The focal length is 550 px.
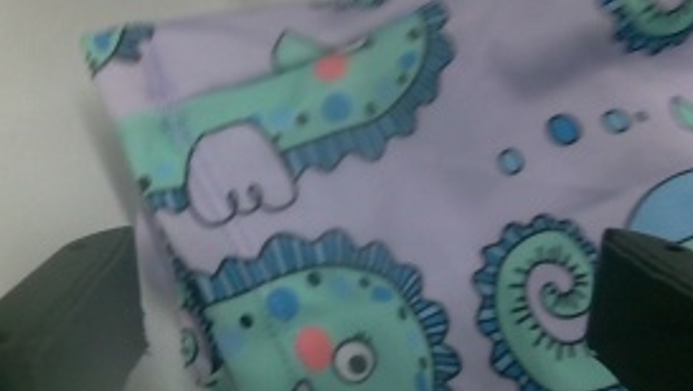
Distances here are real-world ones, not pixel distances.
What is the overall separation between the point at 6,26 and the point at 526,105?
153 mm

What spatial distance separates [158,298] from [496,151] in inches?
3.51

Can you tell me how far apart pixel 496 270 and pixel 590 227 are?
2.5cm

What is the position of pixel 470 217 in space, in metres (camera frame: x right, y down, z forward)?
(0.028, 0.005, 0.126)

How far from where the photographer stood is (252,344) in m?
0.103

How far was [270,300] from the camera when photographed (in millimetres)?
107

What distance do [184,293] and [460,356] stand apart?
0.060 meters

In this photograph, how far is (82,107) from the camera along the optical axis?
0.509ft

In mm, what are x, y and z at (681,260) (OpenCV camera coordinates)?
(49, 10, 83)

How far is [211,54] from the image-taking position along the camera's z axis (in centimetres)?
12.6

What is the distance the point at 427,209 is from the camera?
0.124m

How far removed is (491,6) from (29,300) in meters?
0.117

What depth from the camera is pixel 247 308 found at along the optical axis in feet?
0.345

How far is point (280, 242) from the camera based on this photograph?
0.113m

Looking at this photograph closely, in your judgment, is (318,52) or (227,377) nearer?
(227,377)

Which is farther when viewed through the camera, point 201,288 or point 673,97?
point 673,97

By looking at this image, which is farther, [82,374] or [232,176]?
[232,176]

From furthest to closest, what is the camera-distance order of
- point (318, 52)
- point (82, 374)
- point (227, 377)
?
point (318, 52)
point (227, 377)
point (82, 374)

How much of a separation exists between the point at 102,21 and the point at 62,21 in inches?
0.50

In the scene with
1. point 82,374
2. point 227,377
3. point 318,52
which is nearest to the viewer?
point 82,374

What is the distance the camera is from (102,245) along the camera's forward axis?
0.282 feet

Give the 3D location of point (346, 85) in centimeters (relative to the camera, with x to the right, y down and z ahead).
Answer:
(0.0, -2.5, 12.6)

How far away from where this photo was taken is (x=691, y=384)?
2.89 inches
